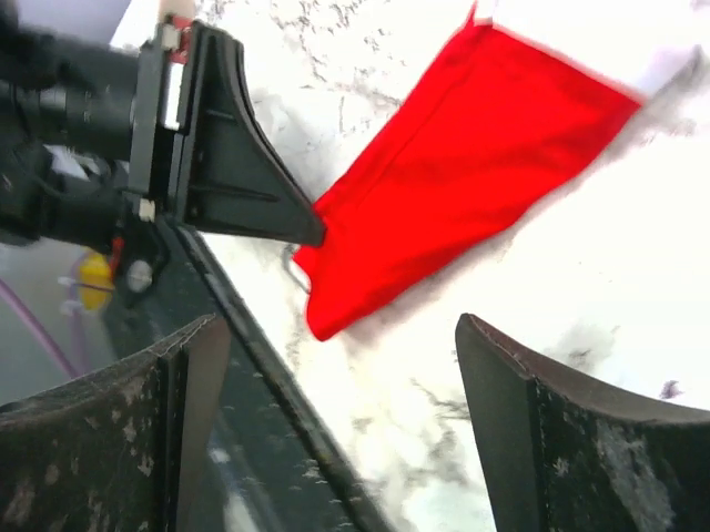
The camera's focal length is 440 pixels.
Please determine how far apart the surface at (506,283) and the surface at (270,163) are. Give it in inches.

5.4 inches.

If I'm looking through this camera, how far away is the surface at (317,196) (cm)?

28.7 centimeters.

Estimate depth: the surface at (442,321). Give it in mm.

223 millimeters.

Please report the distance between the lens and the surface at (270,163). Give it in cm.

23.6 centimeters.

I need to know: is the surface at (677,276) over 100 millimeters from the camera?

Yes.

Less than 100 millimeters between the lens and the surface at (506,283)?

No.

